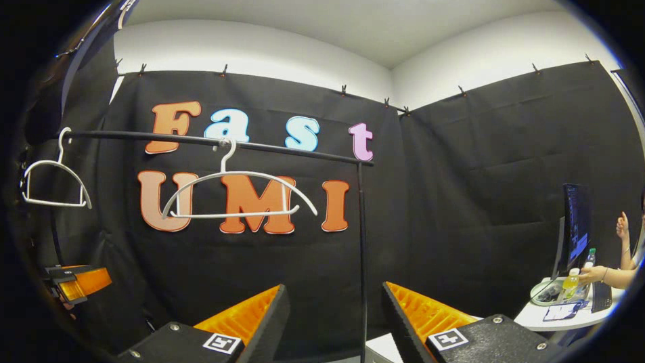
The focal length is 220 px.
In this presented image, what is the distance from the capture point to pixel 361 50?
243.5 cm

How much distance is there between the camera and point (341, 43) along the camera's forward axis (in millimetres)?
2339

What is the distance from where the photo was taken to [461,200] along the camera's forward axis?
118.3cm

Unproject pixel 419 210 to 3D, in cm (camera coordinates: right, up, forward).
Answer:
(70.4, -23.9, 143.9)

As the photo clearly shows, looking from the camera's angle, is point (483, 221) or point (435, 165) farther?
point (435, 165)

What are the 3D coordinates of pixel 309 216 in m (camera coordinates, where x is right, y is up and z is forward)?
(-0.073, -0.221, 1.194)

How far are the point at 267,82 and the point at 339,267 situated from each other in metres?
1.39

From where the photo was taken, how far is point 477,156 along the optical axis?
1.13 metres

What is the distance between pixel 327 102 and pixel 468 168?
1.08 metres

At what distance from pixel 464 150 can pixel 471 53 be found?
1.48 meters

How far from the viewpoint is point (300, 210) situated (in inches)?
46.39

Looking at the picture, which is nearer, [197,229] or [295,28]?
[197,229]

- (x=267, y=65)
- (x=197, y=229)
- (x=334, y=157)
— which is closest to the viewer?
(x=334, y=157)

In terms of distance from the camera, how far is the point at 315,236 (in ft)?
3.87

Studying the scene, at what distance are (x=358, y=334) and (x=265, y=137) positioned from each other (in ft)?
5.16

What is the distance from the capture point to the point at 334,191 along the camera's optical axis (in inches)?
51.27

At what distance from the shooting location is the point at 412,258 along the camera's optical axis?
1.39 metres

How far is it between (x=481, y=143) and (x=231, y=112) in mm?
1559

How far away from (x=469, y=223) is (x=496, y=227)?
7.51 inches

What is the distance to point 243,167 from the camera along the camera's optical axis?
1.09 meters

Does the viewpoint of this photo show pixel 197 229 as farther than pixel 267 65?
No

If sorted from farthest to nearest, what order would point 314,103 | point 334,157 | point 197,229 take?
point 314,103 → point 197,229 → point 334,157

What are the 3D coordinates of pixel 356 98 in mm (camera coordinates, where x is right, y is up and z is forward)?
(254, 722, 1532)
